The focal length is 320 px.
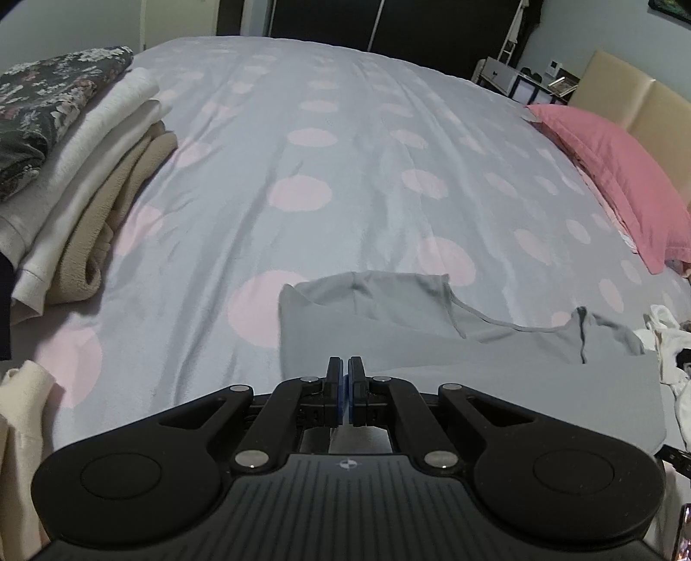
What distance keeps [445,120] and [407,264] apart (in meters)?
0.53

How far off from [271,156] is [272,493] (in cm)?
39.8

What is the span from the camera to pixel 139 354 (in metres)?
0.19

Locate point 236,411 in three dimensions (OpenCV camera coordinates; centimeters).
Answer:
(-3.1, 3.4, 8.1)

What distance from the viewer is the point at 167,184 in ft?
1.01

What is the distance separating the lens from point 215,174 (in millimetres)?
333

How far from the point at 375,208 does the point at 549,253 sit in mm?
272

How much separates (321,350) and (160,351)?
11.6cm

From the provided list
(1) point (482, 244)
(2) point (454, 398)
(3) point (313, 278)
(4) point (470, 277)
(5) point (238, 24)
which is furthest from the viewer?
(5) point (238, 24)

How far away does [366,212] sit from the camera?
346 mm

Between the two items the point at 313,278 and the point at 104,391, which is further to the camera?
the point at 313,278

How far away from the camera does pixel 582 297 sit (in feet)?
1.18

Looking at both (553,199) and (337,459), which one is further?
(553,199)

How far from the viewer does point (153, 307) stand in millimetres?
217

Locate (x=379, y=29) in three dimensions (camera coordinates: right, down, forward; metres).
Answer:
(0.210, -1.729, 1.624)

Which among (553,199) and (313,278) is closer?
(313,278)

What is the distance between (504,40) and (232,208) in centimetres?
244.7

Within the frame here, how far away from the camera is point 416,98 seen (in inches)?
27.94

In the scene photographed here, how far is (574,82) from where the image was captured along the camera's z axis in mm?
1213

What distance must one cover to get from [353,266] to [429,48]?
2.22 m

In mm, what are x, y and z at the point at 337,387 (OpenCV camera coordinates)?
(-4, 36, 112)

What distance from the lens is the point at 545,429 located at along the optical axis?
0.06 m

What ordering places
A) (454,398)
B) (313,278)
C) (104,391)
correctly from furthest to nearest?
(313,278), (104,391), (454,398)
